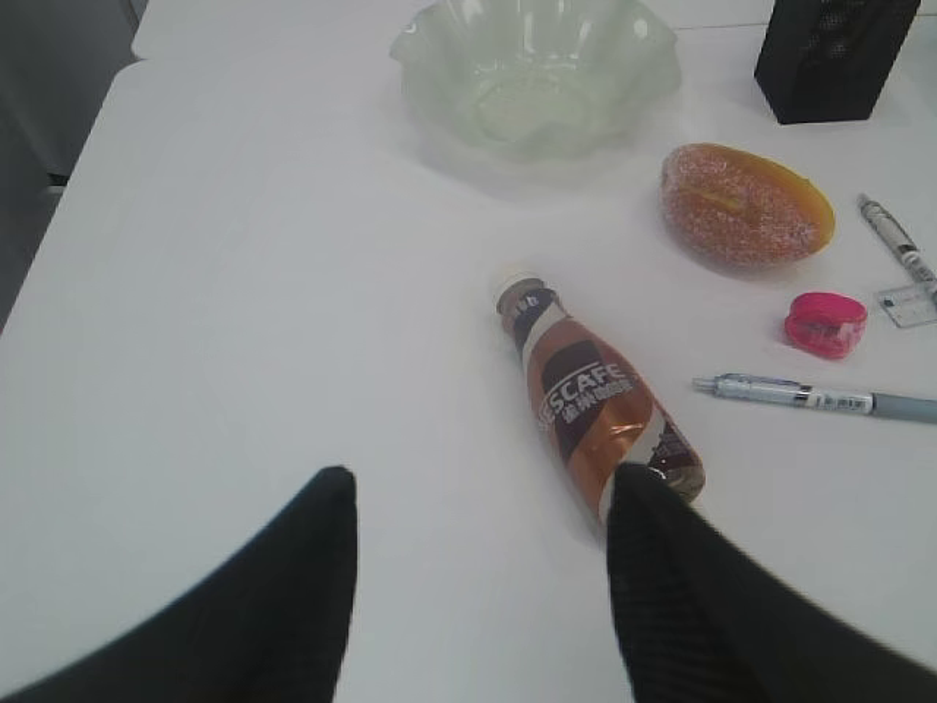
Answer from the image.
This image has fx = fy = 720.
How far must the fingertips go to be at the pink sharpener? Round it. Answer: 14 inches.
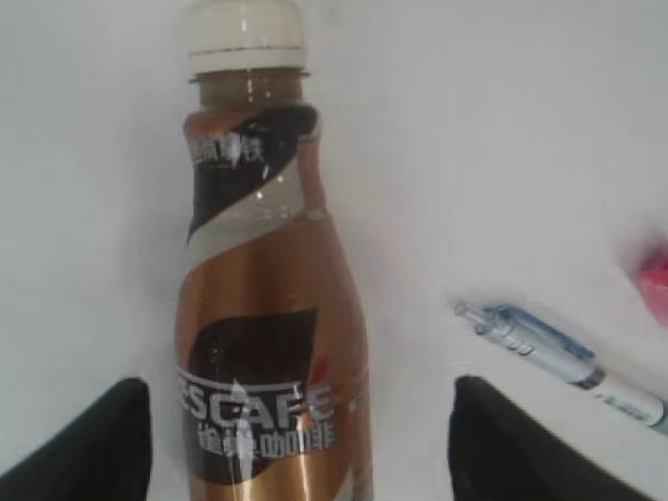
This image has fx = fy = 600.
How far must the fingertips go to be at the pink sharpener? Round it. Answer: 6 inches.
